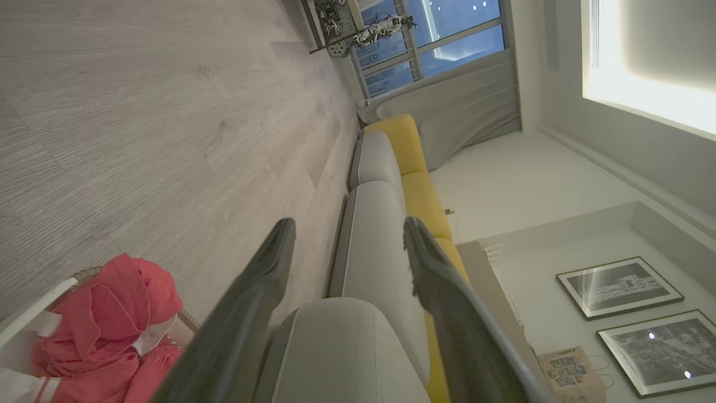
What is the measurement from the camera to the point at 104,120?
50.6 cm

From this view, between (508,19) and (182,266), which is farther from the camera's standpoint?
(508,19)

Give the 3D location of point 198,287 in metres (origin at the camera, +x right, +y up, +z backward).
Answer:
(-0.352, -0.213, -0.605)

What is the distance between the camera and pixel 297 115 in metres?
1.51

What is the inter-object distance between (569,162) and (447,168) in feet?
4.20

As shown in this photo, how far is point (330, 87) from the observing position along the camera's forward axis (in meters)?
2.44

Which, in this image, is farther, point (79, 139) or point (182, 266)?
point (182, 266)

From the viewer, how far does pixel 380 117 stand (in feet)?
11.30

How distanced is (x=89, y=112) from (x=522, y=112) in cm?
428.9

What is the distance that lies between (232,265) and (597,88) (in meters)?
3.61

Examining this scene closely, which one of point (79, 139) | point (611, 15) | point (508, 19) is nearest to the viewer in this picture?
point (79, 139)

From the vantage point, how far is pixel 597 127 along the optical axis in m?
2.83

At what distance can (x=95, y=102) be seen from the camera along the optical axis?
0.50 meters

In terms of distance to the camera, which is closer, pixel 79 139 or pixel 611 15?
pixel 79 139

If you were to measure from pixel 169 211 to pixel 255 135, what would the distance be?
50.9cm

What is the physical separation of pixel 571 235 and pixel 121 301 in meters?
2.93

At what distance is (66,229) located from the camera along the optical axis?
0.40 meters

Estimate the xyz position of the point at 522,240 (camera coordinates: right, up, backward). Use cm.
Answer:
(143.3, -41.7, -233.2)

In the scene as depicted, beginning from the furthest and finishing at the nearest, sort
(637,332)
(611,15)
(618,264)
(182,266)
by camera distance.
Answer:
(611,15), (618,264), (637,332), (182,266)

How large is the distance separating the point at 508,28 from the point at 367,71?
1.80 metres

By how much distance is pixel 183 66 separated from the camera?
2.460 feet

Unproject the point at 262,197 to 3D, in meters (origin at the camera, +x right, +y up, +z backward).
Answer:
(-0.323, -0.018, -0.948)

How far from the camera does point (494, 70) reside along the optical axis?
11.224ft
